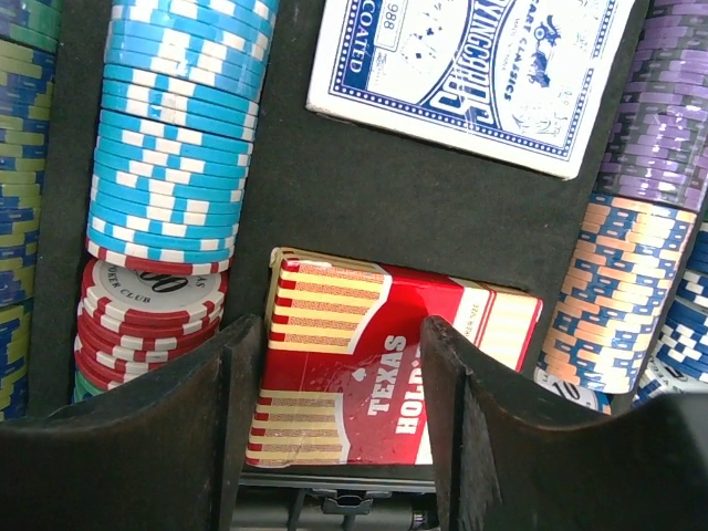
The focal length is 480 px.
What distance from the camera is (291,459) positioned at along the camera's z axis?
15.0cm

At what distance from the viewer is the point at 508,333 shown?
161 mm

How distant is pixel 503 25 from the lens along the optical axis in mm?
137

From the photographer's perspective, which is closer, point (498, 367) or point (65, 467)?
point (65, 467)

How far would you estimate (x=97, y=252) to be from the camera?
124 mm

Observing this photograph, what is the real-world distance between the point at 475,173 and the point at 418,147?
0.068 ft

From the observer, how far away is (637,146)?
0.505 ft

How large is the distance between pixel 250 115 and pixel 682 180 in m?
0.14

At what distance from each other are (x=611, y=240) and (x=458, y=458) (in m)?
0.10

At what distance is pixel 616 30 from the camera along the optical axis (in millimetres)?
144

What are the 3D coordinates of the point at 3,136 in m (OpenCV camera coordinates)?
(-0.084, -0.031, 0.116)

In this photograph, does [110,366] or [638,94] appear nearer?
[110,366]

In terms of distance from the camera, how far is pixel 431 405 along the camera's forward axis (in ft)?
0.42

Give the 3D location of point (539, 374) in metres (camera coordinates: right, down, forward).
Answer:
(0.074, 0.043, 0.188)

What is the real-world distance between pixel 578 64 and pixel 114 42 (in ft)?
0.42

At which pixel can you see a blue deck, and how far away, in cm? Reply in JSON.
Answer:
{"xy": [470, 66], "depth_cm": 13.8}

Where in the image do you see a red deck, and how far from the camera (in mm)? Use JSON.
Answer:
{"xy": [337, 387], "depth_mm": 148}

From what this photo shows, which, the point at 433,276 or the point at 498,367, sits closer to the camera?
the point at 498,367

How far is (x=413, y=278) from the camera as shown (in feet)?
0.49
